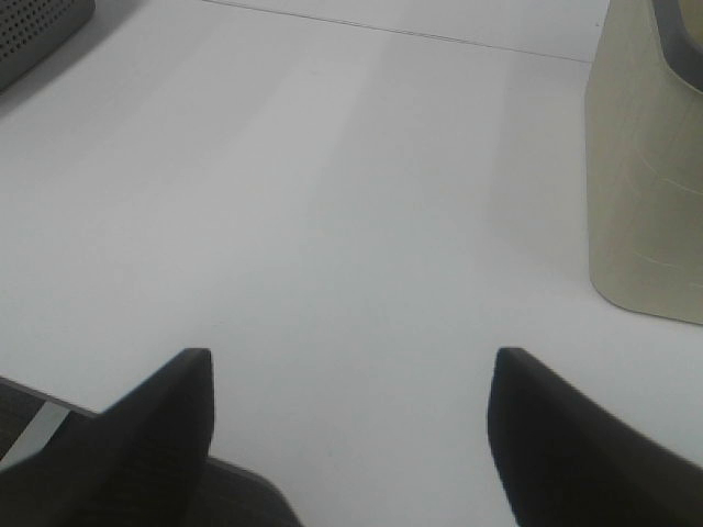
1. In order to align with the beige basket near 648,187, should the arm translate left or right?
right
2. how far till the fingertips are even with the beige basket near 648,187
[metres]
0.232
